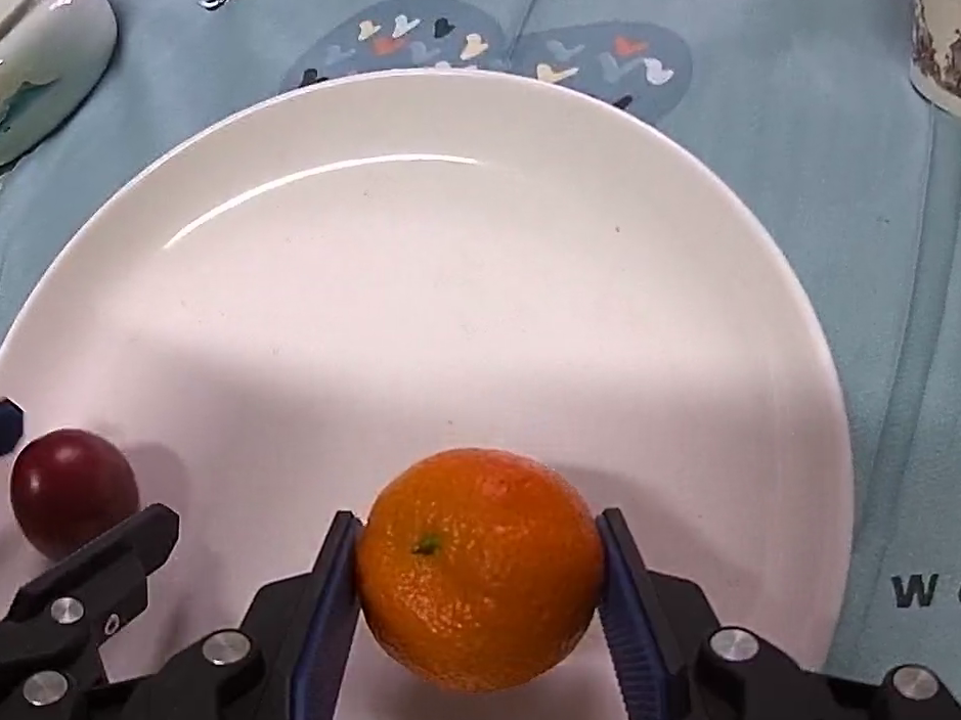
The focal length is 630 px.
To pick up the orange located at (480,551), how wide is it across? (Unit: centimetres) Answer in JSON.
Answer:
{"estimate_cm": 4.1}
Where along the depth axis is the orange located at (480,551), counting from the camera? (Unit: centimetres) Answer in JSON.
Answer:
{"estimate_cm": 9.6}
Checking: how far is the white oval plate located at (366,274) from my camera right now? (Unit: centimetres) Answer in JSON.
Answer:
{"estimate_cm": 18.8}
